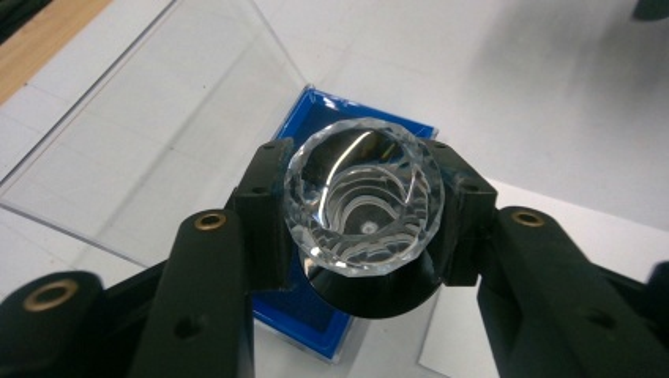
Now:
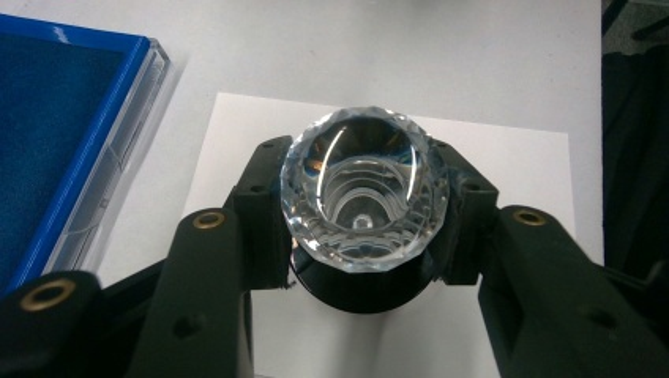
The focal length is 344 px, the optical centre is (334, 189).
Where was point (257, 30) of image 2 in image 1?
[501, 129]
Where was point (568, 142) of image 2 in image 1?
out of view
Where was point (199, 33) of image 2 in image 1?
[454, 124]
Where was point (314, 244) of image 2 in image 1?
moved
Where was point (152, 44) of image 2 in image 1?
[433, 132]
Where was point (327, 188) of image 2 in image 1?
moved
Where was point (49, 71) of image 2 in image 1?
hidden
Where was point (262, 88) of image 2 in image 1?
[507, 177]
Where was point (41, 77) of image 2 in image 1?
hidden
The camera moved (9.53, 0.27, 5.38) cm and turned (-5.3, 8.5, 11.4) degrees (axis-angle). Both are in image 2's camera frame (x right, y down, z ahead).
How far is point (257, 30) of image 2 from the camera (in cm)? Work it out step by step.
In image 1: (501, 129)
Lens distortion: small
With the camera's turn undone = (501, 129) rotated by (5.3, -8.5, -11.4) degrees = (428, 74)
Shift in x = 428 - 257 = 171 px
Pixels from centre = 428 - 334 = 94 px
Depth = (focal length * move right - pixels from centre * move ahead) / shift = (344 * 9.53 - 94 * 5.38) / 171 = (3278.32 - 505.72) / 171 = 2772.6 / 171 = 16.2 cm
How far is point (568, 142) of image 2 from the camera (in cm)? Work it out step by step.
In image 1: out of view, so can't triangulate
Depth by eye ≈ 13.6 cm
